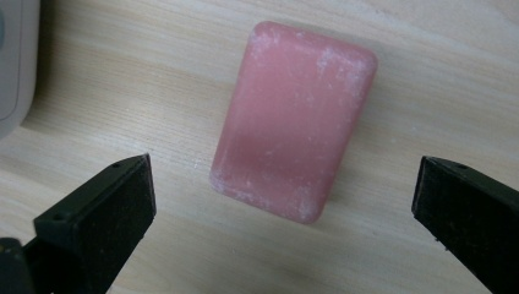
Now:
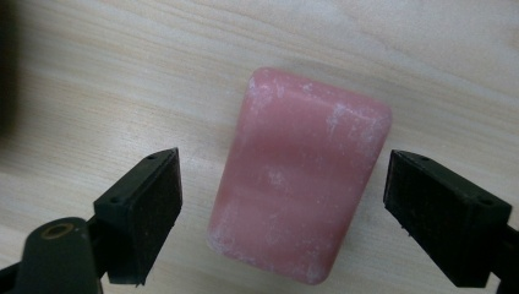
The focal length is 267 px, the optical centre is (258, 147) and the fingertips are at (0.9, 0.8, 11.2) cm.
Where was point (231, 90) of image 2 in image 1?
[237, 52]
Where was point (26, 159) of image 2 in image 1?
[55, 118]
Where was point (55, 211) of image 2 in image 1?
[77, 166]
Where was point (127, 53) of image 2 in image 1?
[147, 20]
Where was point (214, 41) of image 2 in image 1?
[223, 8]
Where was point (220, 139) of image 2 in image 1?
[226, 96]
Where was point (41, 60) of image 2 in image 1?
[72, 29]
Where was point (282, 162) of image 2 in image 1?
[277, 101]
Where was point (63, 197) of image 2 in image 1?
[84, 154]
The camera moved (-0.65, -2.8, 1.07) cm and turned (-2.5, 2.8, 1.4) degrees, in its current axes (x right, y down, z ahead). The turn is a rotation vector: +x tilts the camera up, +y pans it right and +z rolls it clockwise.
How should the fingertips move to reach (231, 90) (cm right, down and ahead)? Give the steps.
In image 1: (237, 52)
Lens distortion: small
With the camera's turn undone = (237, 52) rotated by (2.5, -2.8, -1.4) degrees = (221, 39)
Parallax in y = 39 - 90 = -51 px
Pixels from centre = 39 - 147 = -108 px
Depth = (focal length * move down - pixels from centre * move ahead) / parallax = (267 * (-2.8) - (-108) * 1.07) / (-51) = (-747.6 - (-115.56)) / (-51) = -632.04 / (-51) = 12.4 cm
Right of the camera = (x - centre x) * depth / focal length = (231 - 258) * 12.4 / 267 = -1.3 cm
Down from the camera = (y - centre y) * depth / focal length = (90 - 147) * 12.4 / 267 = -2.6 cm
From the fingertips = (right, down, depth) - fingertips = (-1.3, -2.6, 12.4) - (0.9, 0.8, 11.2) = (-2.2, -3.4, 1.2) cm
Between the fingers? no
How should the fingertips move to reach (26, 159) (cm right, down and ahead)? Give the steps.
In image 1: (55, 118)
Lens distortion: small
With the camera's turn undone = (55, 118) rotated by (2.5, -2.8, -1.4) degrees = (32, 110)
Parallax in y = 110 - 159 = -49 px
Pixels from centre = 110 - 147 = -37 px
Depth = (focal length * move down - pixels from centre * move ahead) / parallax = (267 * (-2.8) - (-37) * 1.07) / (-49) = (-747.6 - (-39.59)) / (-49) = -708.01 / (-49) = 14.4 cm
Right of the camera ~ -12.7 cm
Down from the camera ~ 0.7 cm
From the fingertips = (right, down, depth) - fingertips = (-12.7, 0.7, 14.4) - (0.9, 0.8, 11.2) = (-13.6, -0.1, 3.2) cm
Between the fingers? no
